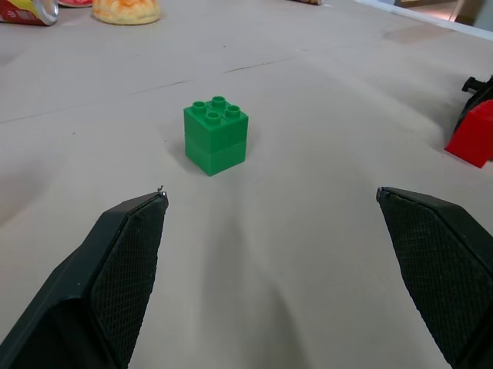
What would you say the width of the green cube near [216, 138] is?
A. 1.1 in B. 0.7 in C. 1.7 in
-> C.
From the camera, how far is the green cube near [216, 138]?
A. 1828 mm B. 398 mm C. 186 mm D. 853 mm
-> C.
